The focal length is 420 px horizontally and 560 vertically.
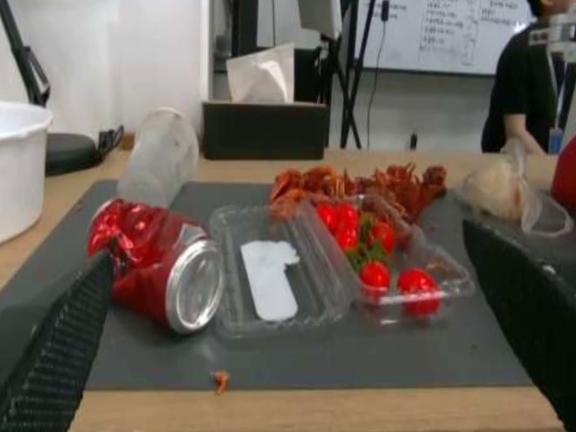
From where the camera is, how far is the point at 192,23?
76.4cm

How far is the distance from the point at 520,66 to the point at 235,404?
84.82 inches

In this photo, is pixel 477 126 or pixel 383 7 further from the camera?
pixel 477 126

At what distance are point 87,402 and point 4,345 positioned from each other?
0.20 metres

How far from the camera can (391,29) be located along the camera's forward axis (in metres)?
2.67

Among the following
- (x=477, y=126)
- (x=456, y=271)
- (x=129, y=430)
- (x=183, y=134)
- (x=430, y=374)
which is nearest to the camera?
(x=129, y=430)

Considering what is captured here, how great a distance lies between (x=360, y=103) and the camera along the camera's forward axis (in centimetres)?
292.7

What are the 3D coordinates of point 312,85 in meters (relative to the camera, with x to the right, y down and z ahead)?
(0.138, -0.573, 2.499)

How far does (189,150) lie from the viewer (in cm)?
55.8

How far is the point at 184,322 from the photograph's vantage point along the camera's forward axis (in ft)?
0.99

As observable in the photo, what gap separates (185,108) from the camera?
0.81 metres

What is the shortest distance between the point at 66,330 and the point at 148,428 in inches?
6.82

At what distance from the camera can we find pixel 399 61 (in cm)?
272.0

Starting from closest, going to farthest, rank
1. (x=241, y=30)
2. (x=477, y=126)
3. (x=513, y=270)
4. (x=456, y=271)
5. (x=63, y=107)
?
(x=513, y=270) < (x=456, y=271) < (x=63, y=107) < (x=241, y=30) < (x=477, y=126)

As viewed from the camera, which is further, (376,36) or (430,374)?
(376,36)

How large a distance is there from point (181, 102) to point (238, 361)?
58.6cm

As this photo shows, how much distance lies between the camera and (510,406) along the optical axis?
11.25 inches

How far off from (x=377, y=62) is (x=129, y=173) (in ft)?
8.06

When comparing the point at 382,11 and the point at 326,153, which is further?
the point at 382,11

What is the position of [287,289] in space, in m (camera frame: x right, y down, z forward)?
(-0.001, 0.048, 0.376)

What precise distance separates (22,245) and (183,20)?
1.480 ft

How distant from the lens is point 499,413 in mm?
280

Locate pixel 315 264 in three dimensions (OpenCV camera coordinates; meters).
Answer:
(0.024, 0.033, 0.395)
